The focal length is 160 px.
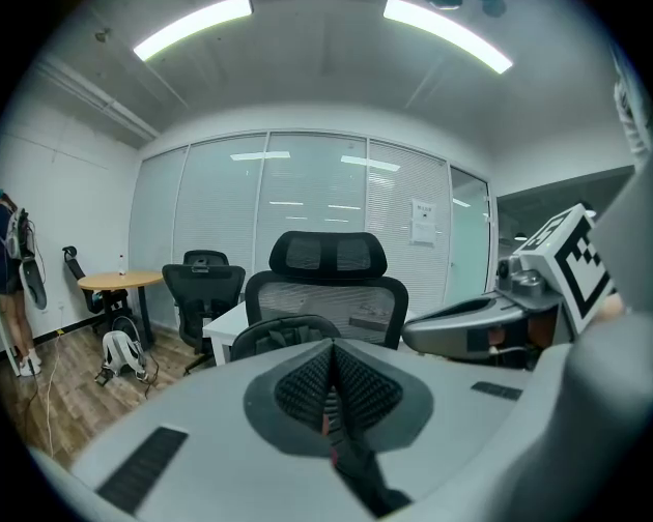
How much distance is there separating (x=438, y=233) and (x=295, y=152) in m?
1.759

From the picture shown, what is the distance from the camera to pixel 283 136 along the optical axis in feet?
4.471

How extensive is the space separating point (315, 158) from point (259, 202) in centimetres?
70.2

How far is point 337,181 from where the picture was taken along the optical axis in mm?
1420

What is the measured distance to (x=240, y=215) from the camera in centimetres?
140.7

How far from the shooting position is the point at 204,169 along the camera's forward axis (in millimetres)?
1349

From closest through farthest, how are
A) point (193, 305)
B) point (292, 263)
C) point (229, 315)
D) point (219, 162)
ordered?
point (292, 263) → point (229, 315) → point (193, 305) → point (219, 162)

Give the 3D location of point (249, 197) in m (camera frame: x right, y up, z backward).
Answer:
(-0.764, 0.630, -1.397)

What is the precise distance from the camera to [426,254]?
151.7 centimetres

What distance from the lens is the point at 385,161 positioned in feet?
4.693

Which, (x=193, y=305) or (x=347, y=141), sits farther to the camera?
(x=347, y=141)

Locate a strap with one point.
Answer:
[358, 469]

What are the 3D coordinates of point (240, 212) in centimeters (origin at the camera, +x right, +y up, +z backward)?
(-84.6, 47.7, -140.5)

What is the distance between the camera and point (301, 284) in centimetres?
49.8

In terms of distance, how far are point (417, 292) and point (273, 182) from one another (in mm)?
1881

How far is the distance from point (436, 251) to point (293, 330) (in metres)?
1.772

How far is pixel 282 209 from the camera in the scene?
55.78 inches

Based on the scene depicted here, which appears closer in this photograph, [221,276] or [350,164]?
[221,276]
